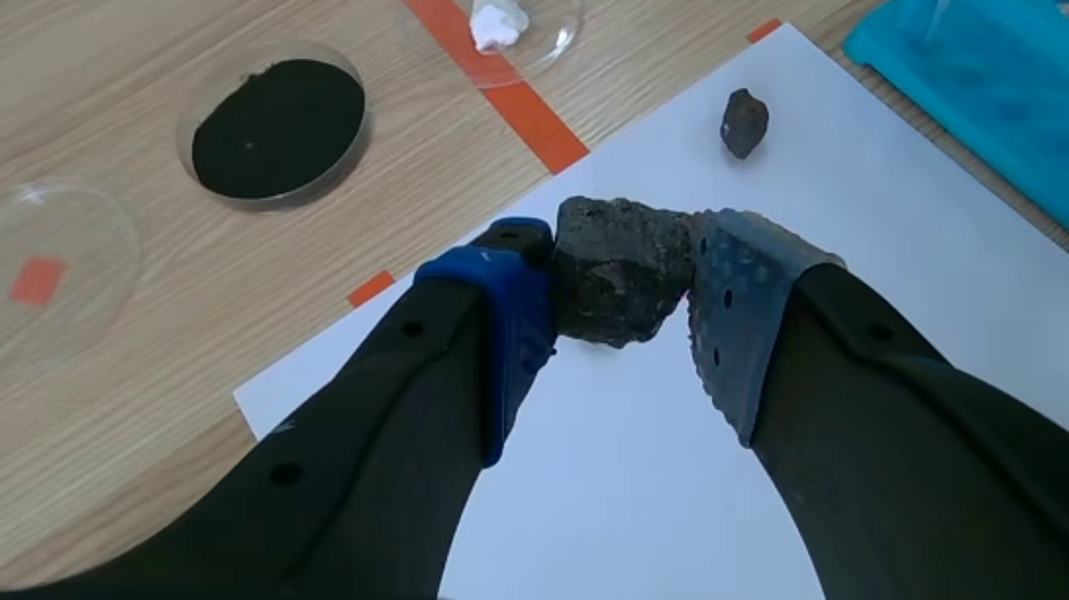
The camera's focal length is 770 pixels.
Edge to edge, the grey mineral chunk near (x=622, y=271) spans 1.0 inches.
